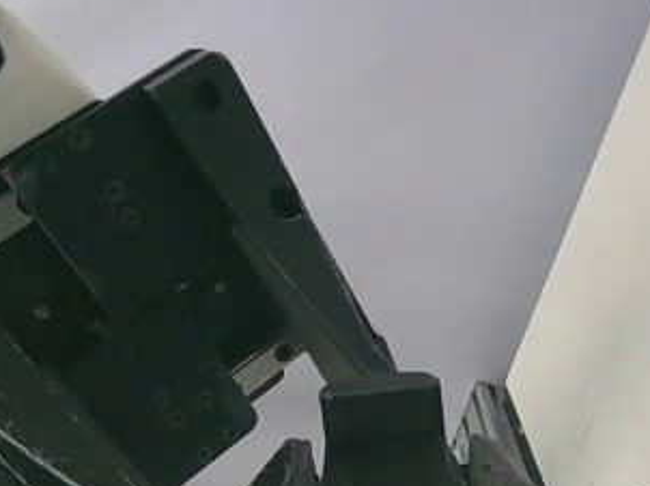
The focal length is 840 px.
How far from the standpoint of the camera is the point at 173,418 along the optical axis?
0.783ft

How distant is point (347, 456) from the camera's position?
16.0cm

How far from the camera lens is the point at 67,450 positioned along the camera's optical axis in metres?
0.193

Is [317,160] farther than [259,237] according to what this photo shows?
Yes

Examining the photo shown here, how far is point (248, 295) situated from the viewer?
24.5 centimetres

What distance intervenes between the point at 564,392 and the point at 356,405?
48.4 cm

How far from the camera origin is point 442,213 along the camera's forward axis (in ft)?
2.641

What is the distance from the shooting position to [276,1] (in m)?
0.761

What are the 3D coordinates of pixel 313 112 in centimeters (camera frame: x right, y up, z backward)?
(-0.9, 11.5, -78.4)

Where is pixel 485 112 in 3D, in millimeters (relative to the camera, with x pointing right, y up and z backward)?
(147, 118, -778)

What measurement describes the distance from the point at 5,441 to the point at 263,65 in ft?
2.007

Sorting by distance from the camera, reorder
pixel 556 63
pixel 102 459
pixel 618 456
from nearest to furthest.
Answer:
pixel 102 459 < pixel 618 456 < pixel 556 63

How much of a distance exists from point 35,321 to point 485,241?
63.3 centimetres

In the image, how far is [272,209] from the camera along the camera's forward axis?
0.715ft

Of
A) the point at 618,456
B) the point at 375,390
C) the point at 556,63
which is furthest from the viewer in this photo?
the point at 556,63

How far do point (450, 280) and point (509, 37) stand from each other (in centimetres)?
23.0

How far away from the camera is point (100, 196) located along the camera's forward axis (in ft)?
0.733

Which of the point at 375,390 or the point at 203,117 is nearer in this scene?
the point at 375,390

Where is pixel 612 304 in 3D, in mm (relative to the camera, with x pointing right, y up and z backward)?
(203, -43, -576)

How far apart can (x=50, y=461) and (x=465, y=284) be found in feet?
2.172

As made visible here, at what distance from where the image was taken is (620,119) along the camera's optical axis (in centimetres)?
68.5

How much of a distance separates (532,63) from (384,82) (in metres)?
0.134

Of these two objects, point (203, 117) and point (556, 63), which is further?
point (556, 63)
